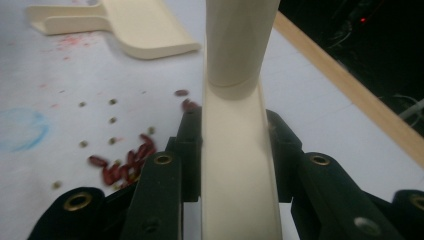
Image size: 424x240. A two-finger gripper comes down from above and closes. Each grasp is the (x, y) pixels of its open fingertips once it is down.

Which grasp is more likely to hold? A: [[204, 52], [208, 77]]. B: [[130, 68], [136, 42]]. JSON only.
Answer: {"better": "B", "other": "off_balance"}

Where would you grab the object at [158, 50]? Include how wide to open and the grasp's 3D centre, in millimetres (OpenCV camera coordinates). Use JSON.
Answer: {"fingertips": [[100, 39], [132, 39]], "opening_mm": 37, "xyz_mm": [-120, -101, 272]}

